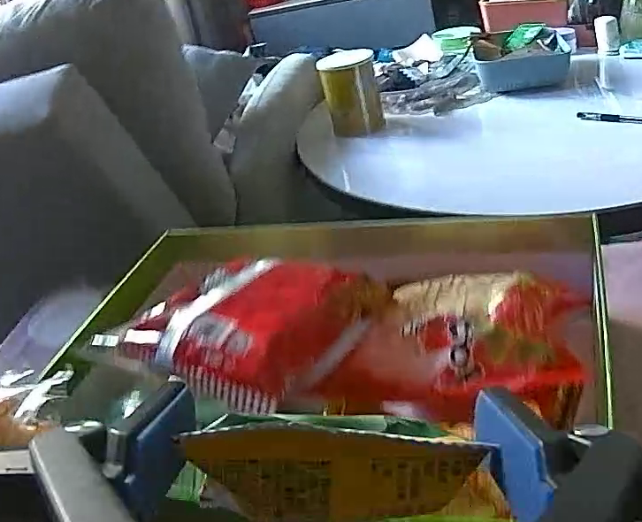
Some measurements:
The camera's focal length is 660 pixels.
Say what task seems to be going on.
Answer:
The gripper seems to be putting packaged items into an open box or taking them out of it.
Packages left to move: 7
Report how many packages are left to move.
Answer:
There are 7 packages left to move.
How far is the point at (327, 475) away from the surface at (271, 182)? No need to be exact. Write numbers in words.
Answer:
seventy-seven centimetres
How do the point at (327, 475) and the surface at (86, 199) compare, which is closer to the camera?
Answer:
the point at (327, 475)
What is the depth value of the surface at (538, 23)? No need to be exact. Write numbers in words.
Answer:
one hundred twelve centimetres
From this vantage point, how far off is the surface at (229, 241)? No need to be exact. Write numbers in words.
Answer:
forty-one centimetres
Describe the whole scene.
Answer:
A gripper with blue jaws is over an open box with gold-green edges that holds red and yellow packages. Behind it are a grey sofa and a round white table with a yellowish canister, a container of assorted items and a pen-like object on it. More clutter is piled up in the background.
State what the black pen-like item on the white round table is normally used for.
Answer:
It is normally used for writing.
